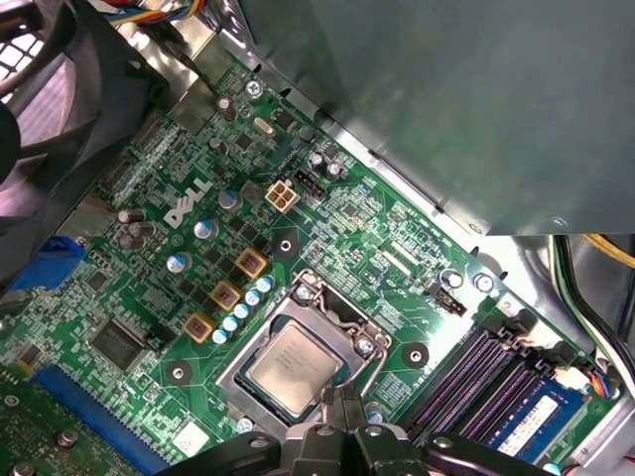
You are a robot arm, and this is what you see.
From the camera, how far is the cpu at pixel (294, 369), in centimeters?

Close to 17 cm.

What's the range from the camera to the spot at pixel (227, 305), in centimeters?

Close to 17 cm.

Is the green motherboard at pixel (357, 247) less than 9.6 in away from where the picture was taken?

Yes.

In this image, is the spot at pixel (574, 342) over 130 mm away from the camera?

Yes.

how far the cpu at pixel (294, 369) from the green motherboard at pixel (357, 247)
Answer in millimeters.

My estimate is 60 mm.

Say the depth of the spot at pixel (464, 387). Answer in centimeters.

It's 17 cm away.

